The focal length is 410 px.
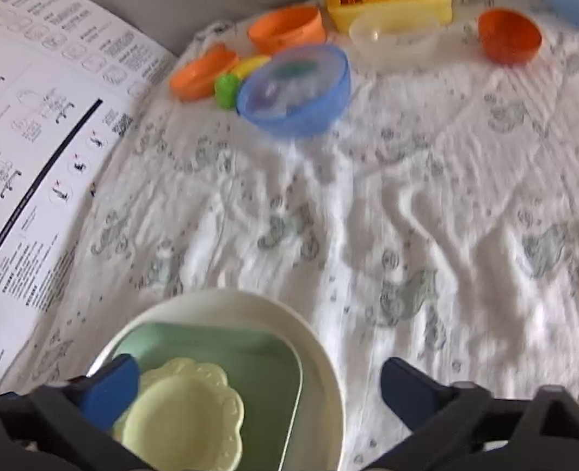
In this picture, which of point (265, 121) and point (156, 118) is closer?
point (265, 121)

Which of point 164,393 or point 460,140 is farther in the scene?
point 460,140

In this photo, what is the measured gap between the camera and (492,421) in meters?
0.075

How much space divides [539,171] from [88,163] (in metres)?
0.498

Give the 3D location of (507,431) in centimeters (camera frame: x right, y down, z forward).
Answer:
(5.0, 4.3, 7.4)

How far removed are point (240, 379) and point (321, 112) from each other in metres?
0.210

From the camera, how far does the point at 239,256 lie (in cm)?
29.1

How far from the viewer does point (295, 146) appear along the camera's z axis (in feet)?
1.135

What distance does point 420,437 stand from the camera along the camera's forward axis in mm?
67

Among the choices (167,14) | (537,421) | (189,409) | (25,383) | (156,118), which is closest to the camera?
(537,421)

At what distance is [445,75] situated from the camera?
34.3cm

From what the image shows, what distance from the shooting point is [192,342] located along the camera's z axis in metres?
0.249

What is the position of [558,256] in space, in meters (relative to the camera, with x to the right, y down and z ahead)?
(0.168, 0.010, 0.212)

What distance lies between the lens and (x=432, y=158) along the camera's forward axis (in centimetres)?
29.1

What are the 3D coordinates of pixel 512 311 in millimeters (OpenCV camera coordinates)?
(126, 40, 201)

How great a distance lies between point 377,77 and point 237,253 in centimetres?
22.4

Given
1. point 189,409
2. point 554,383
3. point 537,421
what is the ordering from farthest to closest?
point 189,409, point 554,383, point 537,421

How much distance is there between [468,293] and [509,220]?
0.061m

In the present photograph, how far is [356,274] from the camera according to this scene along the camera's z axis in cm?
25.2

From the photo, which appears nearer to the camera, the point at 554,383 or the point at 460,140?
the point at 554,383

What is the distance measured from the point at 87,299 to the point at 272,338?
8.06 inches

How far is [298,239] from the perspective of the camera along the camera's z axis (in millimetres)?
285

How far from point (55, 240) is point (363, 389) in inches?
15.13
